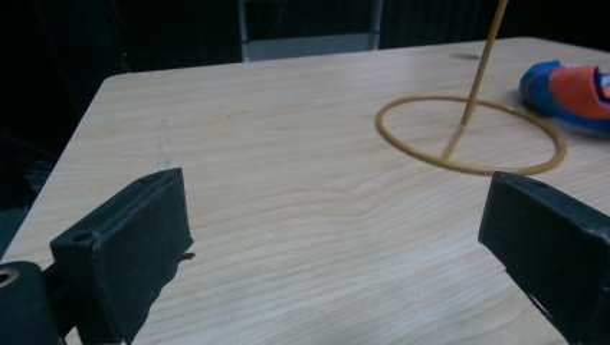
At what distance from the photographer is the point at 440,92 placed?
0.380m

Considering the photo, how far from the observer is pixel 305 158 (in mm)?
252

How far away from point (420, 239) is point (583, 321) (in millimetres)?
117

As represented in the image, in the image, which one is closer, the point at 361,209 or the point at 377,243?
the point at 377,243

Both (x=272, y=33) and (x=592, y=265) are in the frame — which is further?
(x=272, y=33)

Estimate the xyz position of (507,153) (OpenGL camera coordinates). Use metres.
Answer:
(0.168, 0.016, -0.257)

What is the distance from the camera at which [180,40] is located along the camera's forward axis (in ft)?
5.082

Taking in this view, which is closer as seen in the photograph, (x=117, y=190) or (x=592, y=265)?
(x=592, y=265)

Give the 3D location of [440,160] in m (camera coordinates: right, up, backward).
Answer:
(0.106, 0.010, -0.242)

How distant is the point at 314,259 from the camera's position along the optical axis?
16.7 centimetres

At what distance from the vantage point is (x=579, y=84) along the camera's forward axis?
268 millimetres

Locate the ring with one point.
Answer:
(472, 134)

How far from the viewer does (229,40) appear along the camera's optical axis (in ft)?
5.260

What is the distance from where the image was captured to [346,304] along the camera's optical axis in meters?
0.145

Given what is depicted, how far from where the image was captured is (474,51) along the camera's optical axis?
55.9 cm

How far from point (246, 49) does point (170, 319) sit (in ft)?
5.452

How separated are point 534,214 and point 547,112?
315mm

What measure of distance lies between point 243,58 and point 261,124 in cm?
147.4
